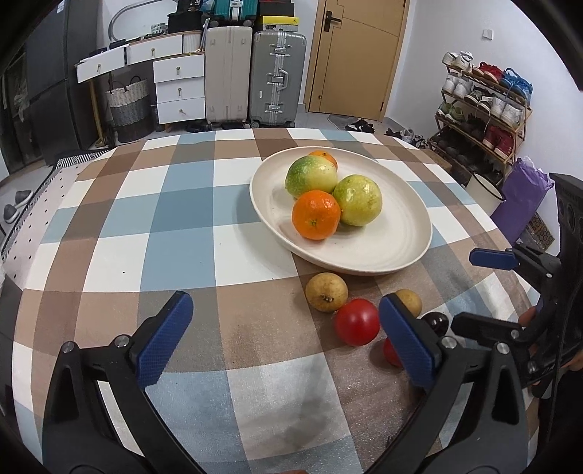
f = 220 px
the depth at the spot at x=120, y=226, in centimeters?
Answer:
Around 21.5 cm.
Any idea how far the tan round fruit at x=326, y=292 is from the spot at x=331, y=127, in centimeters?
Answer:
Around 209.0 cm.
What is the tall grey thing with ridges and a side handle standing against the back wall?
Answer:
It is a hard-shell suitcase.
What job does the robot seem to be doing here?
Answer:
Picking up or sorting fruit
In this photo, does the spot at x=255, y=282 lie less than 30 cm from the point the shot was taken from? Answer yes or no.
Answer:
Yes.
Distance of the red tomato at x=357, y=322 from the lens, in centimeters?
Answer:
Around 14.7 cm.
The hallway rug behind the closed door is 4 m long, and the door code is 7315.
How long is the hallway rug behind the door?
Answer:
4 m
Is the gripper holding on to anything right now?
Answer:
No, its fingers are open with nothing held between them, though the right one is close against some small round items.
